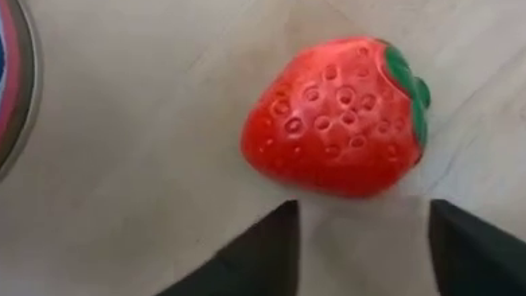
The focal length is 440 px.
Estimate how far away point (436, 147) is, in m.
0.119
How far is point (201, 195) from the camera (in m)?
0.114
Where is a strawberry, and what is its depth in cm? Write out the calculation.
Position in the image: (334, 129)
Endpoints: (263, 94), (425, 133)
Apparent size = sqrt((425 - 263)**2 + (133 - 94)**2) = 167 px
True size ~ 3.9 cm
Distance = focal length * true size / apparent size = 440 * 3.9 / 167 = 10.3 cm
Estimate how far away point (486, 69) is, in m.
0.122
